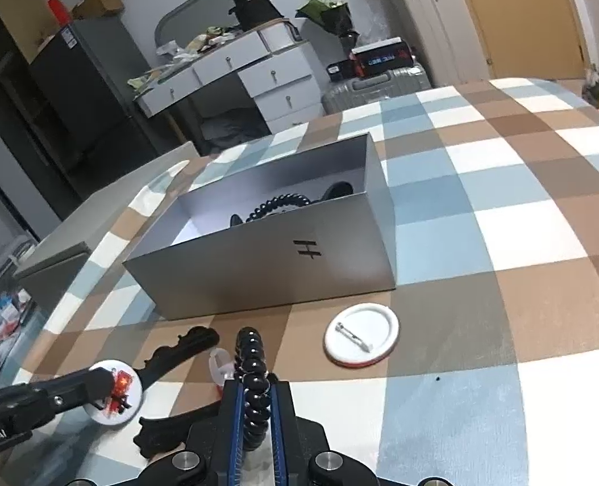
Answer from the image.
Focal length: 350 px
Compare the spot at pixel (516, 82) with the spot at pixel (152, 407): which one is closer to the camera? The spot at pixel (152, 407) is in front.
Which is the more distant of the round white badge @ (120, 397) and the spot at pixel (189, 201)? I think the spot at pixel (189, 201).
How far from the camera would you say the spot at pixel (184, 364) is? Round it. 21 cm or so.
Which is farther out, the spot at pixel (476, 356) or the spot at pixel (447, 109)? It's the spot at pixel (447, 109).
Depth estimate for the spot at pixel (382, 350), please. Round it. I'd say 16 cm.
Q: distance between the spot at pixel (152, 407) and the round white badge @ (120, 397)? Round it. Estimated: 2 cm.
